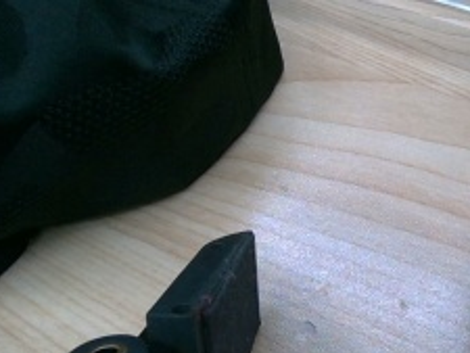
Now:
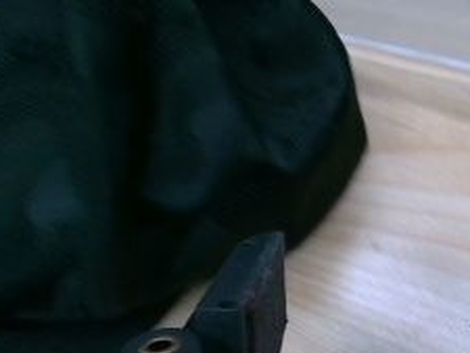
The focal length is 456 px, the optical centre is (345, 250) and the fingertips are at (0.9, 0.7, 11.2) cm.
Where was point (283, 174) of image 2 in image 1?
[149, 78]
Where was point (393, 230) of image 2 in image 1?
[306, 170]
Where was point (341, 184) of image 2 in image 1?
[247, 117]
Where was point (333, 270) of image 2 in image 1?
[227, 214]
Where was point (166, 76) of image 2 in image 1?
out of view
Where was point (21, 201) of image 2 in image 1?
out of view
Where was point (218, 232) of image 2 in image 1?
[57, 151]
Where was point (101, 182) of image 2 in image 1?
out of view
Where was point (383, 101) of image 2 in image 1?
[304, 23]
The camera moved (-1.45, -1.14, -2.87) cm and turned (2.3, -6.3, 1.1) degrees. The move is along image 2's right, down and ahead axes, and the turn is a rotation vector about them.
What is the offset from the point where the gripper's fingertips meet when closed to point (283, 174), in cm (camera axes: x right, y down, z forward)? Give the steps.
In image 1: (149, 78)
Lens distortion: small
Corrected for the turn = (149, 78) rotated by (-2.3, 6.3, -1.1) degrees = (205, 108)
Parallax in x = 205 - 283 = -78 px
Pixels from centre = 205 - 345 = -140 px
Depth = (focal length * move right - pixels from centre * move ahead) / parallax = (456 * (-1.45) - (-140) * (-2.87)) / (-78) = (-661.2 - 401.8) / (-78) = -1063 / (-78) = 13.6 cm
Right of the camera = (x - centre x) * depth / focal length = (283 - 345) * 13.6 / 456 = -1.8 cm
Down from the camera = (y - centre y) * depth / focal length = (174 - 250) * 13.6 / 456 = -2.3 cm
Offset = (right, down, depth) - fingertips = (-1.8, -2.3, 13.6) - (0.9, 0.7, 11.2) = (-2.7, -3.0, 2.4) cm
Is that point where the fingertips would close? no
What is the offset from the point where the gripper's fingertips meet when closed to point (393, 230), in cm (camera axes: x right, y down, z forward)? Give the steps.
In image 1: (306, 170)
Lens distortion: small
Corrected for the turn = (306, 170) rotated by (-2.3, 6.3, -1.1) degrees = (355, 189)
Parallax in y = 189 - 230 = -41 px
Pixels from centre = 189 - 250 = -61 px
Depth = (focal length * move down - pixels from centre * move ahead) / parallax = (456 * (-1.14) - (-61) * (-2.87)) / (-41) = (-519.84 - 175.07) / (-41) = -694.91 / (-41) = 16.9 cm
Right of the camera = (x - centre x) * depth / focal length = (393 - 345) * 16.9 / 456 = 1.8 cm
Down from the camera = (y - centre y) * depth / focal length = (230 - 250) * 16.9 / 456 = -0.7 cm
Offset = (right, down, depth) - fingertips = (1.8, -0.7, 16.9) - (0.9, 0.7, 11.2) = (0.9, -1.4, 5.7) cm
Is that point where the fingertips would close? no
